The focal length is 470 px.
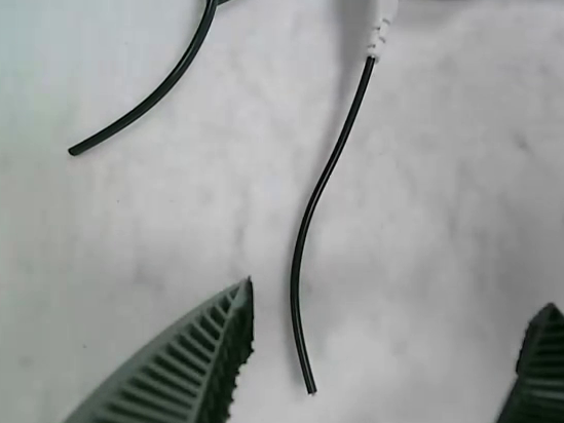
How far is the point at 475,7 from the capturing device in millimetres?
187

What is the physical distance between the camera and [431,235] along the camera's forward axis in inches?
6.73

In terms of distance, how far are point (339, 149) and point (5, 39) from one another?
146 mm

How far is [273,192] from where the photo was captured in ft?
0.579

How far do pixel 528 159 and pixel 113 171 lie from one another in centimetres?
15.7

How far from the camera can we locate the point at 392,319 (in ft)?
0.545

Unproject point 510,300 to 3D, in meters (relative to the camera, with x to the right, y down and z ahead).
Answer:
(0.079, 0.031, 0.165)

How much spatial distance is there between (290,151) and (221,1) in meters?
0.068

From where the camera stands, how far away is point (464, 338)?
164 millimetres

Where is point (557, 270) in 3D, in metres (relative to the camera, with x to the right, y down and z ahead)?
(0.096, 0.021, 0.166)

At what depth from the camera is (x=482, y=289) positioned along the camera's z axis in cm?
16.6

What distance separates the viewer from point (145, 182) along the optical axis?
0.178 metres

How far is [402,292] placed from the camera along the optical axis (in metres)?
0.168

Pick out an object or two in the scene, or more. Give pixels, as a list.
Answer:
- loose black cable (295,270)

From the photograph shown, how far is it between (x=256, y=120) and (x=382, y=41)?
0.055 meters
